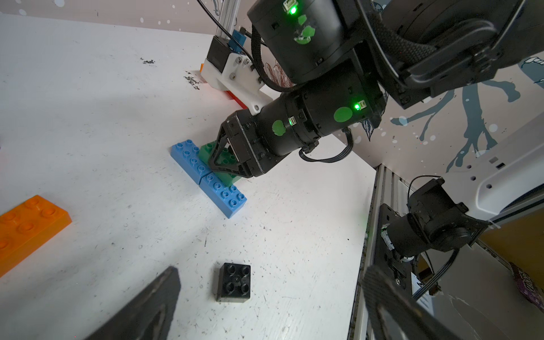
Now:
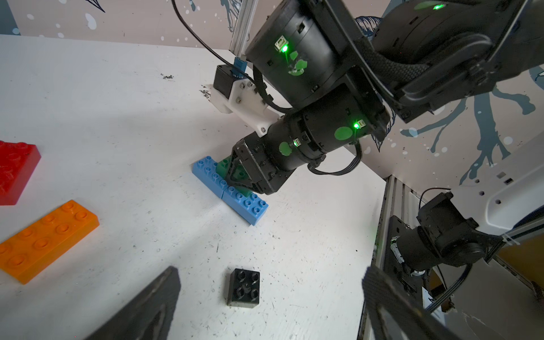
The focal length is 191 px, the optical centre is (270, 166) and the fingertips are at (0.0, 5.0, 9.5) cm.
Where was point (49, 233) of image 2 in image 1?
[10, 232]
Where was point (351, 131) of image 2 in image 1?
[351, 112]
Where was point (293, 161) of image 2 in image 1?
[285, 144]
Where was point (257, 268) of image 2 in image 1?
[248, 261]
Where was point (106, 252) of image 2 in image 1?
[80, 252]
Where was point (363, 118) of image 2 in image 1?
[364, 99]
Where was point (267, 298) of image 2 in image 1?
[258, 291]
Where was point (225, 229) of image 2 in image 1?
[213, 223]
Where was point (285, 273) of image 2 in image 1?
[277, 265]
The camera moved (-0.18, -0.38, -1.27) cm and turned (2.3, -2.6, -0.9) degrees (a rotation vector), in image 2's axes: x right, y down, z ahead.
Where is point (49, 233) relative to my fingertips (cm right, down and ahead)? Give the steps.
Same point in image 1: (10, 232)
Lens distortion: small
Without the rotation = (10, 232) rotated by (-2.3, 2.6, 0.9) degrees = (29, 233)
Disparity in x = 29 - 49 = -20 px
Pixels from centre = 29 - 270 = -241 px
Depth = (focal length * move right - pixels from centre * move ahead) / disparity = (191 * (-0.18) - (-241) * (-1.27)) / (-20) = (-34.38 - 306.07) / (-20) = -340.45 / (-20) = 17.0 cm
Right of the camera ~ -19.8 cm
Down from the camera ~ 5.6 cm
Offset = (right, down, depth) - fingertips = (-19.8, 5.6, 17.0) - (0.0, 5.0, 9.5) = (-19.8, 0.6, 7.5) cm
Is that point where the fingertips would close? no
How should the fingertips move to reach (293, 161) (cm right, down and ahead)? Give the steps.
Same point in image 1: (285, 144)
Lens distortion: small
Without the rotation = (285, 144) rotated by (-2.3, 2.6, 0.9) degrees = (294, 152)
Disparity in y = 152 - 161 = -9 px, too small to triangulate
Depth by eye ~ 21.1 cm
Right of the camera = (x - centre x) * depth / focal length = (293 - 270) * 21.1 / 191 = 2.5 cm
Down from the camera = (y - centre y) * depth / focal length = (161 - 166) * 21.1 / 191 = -0.6 cm
Offset = (right, down, depth) - fingertips = (2.5, -0.6, 21.1) - (0.0, 5.0, 9.5) = (2.5, -5.6, 11.6) cm
Is that point where the fingertips would close? no
